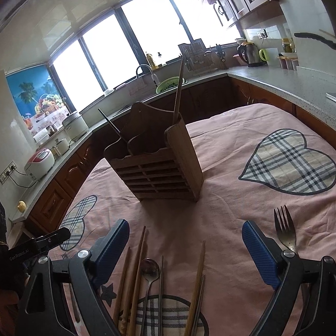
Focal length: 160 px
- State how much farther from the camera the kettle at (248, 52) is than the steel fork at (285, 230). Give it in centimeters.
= 92.6
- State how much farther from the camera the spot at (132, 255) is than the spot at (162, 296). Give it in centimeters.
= 7.4
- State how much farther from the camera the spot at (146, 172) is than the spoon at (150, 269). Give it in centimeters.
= 6.6
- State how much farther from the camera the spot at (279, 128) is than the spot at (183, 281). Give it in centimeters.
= 13.4
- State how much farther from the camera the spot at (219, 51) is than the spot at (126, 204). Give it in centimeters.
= 101.2
